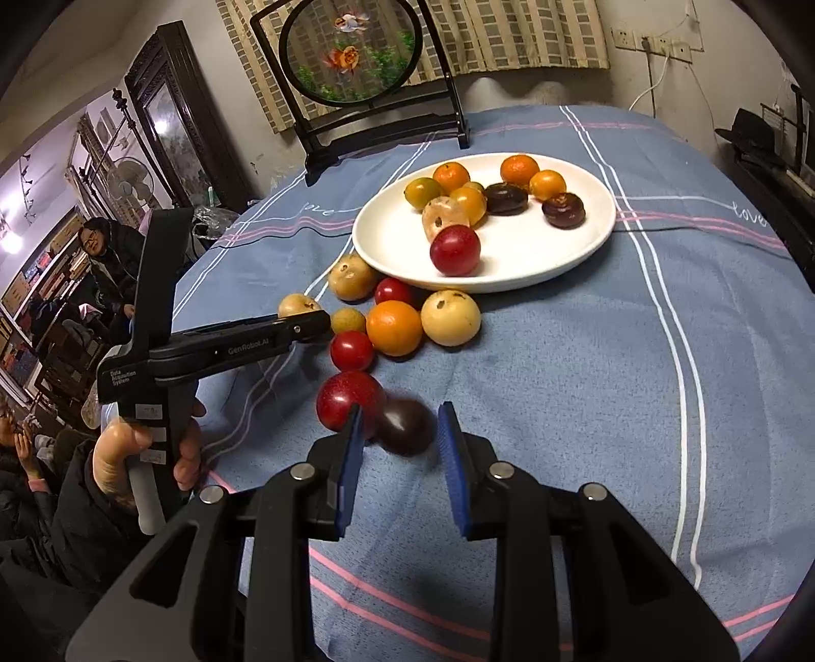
1. Going by the photo, to move the dark fruit at <564, 210> to where the orange oval fruit at <395, 323> is, would you go right or left?
left
2. Pretend the robot grabs the orange oval fruit at <395, 323> and brings it to the white plate at <524, 251>. Does the gripper carry it left or right in the frame?
right
3. Is the width of the orange oval fruit at <395, 323> greater than 2 centimetres?
yes
